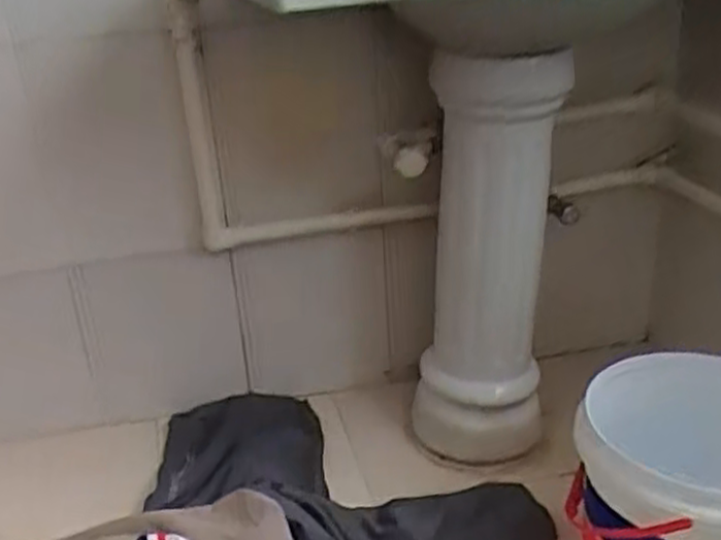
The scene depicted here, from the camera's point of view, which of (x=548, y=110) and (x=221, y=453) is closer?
(x=548, y=110)

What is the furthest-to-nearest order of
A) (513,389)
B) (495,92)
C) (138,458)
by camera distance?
(138,458)
(513,389)
(495,92)

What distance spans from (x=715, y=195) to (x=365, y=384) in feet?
2.101

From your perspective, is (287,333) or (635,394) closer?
(635,394)

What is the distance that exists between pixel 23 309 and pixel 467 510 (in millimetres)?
828

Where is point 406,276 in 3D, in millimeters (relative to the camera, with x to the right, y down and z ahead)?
(75, 11, 1308)

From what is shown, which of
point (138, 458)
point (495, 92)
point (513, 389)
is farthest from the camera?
point (138, 458)

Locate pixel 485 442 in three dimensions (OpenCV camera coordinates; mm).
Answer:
(185, 257, 1212)

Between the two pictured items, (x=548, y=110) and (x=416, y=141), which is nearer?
(x=548, y=110)

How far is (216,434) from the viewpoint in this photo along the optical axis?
1284mm

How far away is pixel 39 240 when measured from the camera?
118.2 centimetres

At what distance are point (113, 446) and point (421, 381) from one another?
53.4 cm

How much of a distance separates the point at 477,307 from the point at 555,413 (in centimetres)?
43.6

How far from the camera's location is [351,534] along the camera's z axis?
3.459ft

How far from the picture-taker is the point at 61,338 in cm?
143.7

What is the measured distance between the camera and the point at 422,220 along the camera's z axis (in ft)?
4.154

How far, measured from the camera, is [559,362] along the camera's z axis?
5.037 ft

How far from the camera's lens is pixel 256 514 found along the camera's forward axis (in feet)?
3.226

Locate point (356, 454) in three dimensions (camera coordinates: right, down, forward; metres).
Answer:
(-0.007, 0.320, 1.395)

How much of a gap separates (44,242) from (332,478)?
0.620m

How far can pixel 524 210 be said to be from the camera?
1073mm

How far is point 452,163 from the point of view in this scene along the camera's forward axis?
1095mm

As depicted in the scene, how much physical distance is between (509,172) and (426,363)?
1.305ft
